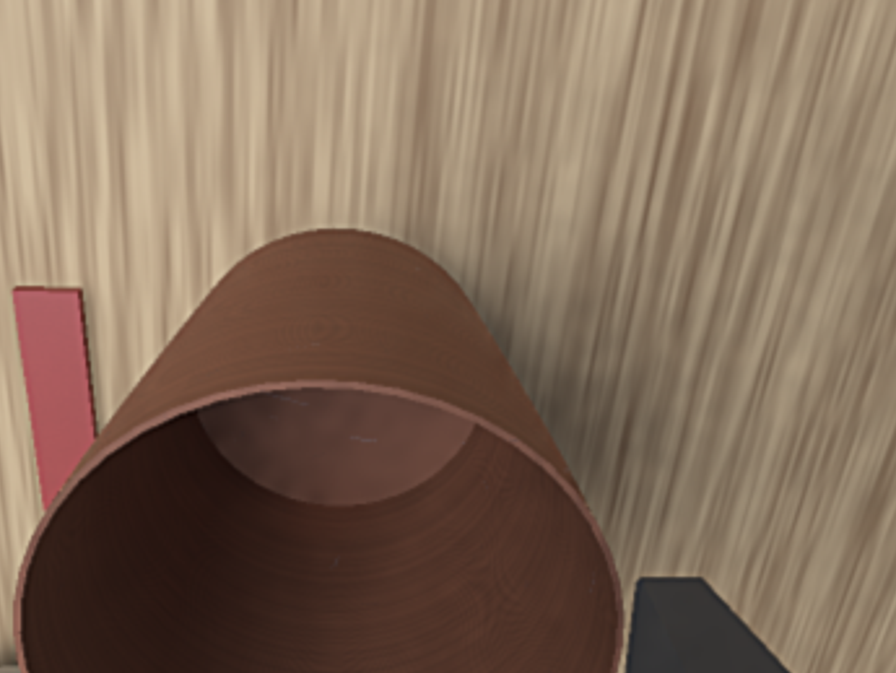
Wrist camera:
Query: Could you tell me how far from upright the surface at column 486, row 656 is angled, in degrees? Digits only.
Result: 4
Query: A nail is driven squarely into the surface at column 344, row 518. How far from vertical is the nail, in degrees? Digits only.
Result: 84
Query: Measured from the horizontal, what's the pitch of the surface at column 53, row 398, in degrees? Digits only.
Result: 0
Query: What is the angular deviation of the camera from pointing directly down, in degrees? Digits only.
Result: 22
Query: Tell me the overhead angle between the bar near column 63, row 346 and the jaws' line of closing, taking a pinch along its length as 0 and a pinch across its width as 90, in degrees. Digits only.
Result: 88
